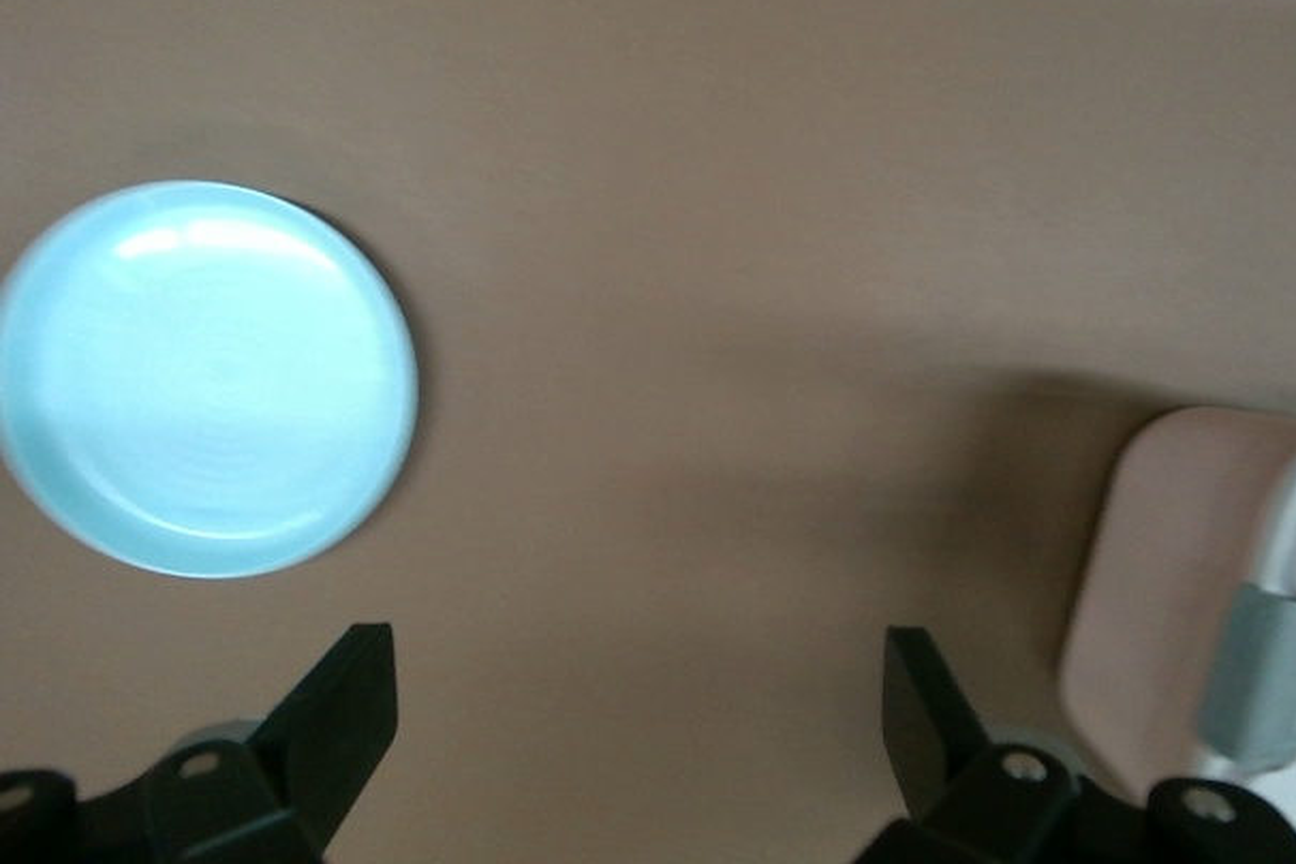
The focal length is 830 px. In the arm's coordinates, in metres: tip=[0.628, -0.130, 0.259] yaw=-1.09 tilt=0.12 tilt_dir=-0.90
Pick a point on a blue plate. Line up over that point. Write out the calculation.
Blue plate: at (210, 377)
Spot straight below the gripper: (613, 450)
Offset right in the image ~ -0.191 m
Offset up in the image ~ 0.044 m
Image right, in the arm's axes = (cos(yaw), sin(yaw)) = (cos(-1.09), sin(-1.09)) = (0.462, -0.887)
Image up, in the arm's axes = (-sin(yaw), cos(yaw)) = (0.887, 0.462)
Move = offset right * image right + offset up * image up = -0.191 * (0.462, -0.887) + 0.044 * (0.887, 0.462) = (-0.049, 0.190) m
Goal = tip + move = (0.628, -0.130) + (-0.049, 0.190) = (0.579, 0.060) m
Distance to move = sqrt((-0.049)**2 + 0.190**2) = 0.196 m
Lined up before moving (within 0.02 m)? 0.196 >= 0.02, so no
